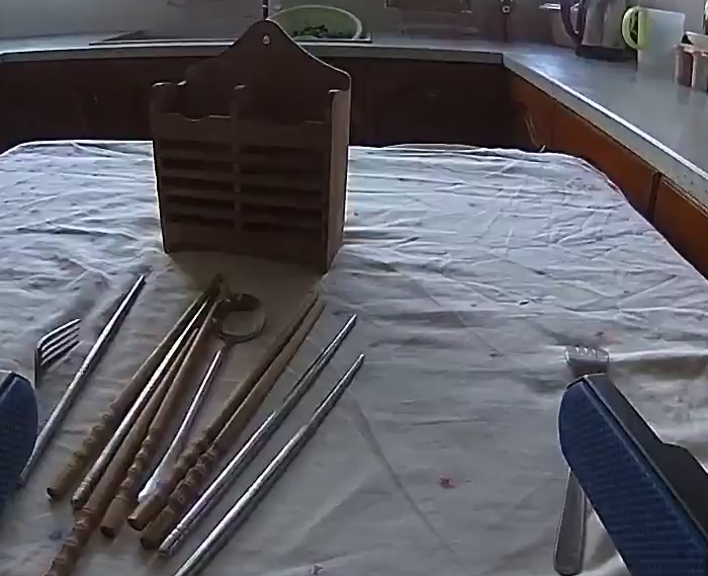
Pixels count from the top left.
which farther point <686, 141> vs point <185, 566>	Point <686, 141>.
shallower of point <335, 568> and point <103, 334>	Point <335, 568>.
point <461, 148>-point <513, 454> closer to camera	Point <513, 454>.
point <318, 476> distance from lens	11.4 inches.
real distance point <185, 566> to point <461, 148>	26.4 inches.
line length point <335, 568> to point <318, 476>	2.3 inches.
